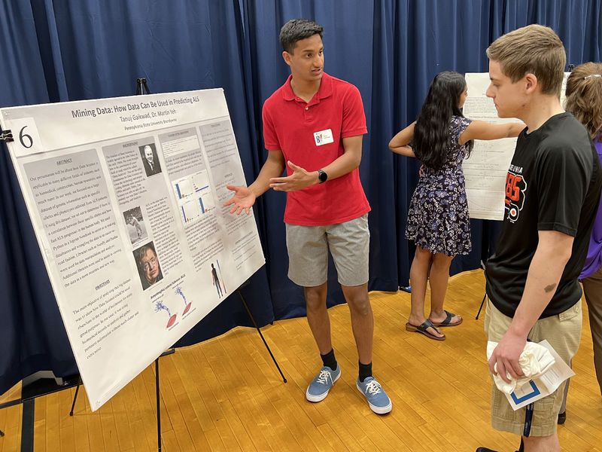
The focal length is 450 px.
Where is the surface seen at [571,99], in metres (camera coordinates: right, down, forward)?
(0.96, -0.45, 1.61)

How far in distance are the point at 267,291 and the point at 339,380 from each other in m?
0.78

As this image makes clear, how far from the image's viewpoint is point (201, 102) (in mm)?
1945

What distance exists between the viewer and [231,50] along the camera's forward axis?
2504 millimetres

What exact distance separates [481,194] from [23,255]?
265 centimetres

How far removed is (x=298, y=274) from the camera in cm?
208

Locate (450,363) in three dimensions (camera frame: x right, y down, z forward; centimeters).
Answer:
(78, 72, 238)

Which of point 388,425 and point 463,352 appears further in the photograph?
point 463,352

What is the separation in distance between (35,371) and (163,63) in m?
1.76

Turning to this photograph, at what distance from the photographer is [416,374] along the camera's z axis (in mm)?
2309

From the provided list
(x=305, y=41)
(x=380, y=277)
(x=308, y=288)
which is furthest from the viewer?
(x=380, y=277)

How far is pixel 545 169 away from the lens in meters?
1.05

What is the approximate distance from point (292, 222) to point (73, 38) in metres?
1.39

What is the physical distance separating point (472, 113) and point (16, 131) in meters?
2.48

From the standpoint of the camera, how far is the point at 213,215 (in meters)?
1.94

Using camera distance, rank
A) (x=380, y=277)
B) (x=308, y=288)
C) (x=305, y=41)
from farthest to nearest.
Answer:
(x=380, y=277) > (x=308, y=288) > (x=305, y=41)

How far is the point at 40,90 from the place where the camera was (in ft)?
7.04

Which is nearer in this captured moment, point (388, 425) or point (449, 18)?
point (388, 425)

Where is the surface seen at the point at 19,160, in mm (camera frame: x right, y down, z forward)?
(-777, -179, 1252)

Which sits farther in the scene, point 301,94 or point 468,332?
point 468,332

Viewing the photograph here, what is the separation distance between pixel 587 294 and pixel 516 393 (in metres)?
0.80

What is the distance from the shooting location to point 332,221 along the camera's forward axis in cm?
195

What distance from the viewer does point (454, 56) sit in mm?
3189
